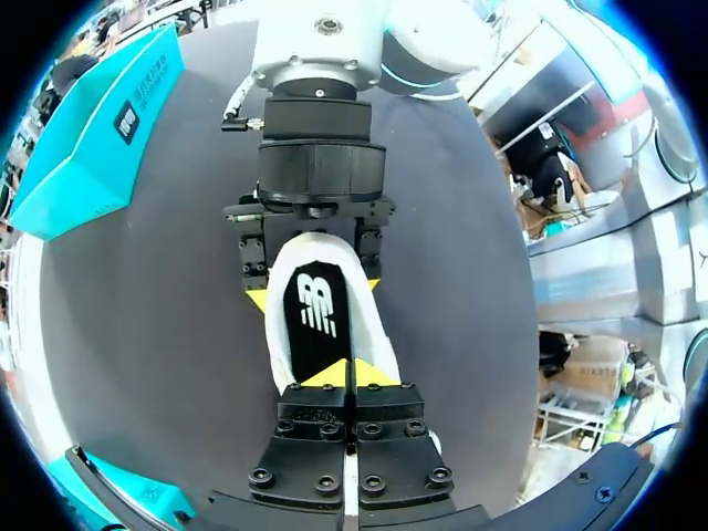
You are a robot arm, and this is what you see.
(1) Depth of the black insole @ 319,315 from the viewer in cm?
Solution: Around 19.7cm
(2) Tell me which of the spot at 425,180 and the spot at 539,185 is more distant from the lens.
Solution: The spot at 539,185
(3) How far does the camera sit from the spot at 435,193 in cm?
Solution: Around 31.4cm
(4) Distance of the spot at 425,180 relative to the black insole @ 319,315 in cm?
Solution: Around 24.7cm
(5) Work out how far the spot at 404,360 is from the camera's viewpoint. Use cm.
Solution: Around 26.0cm
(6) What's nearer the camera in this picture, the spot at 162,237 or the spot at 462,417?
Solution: The spot at 162,237
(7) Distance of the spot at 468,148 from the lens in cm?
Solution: Around 35.8cm
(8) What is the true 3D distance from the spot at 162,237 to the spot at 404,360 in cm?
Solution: Around 33.3cm
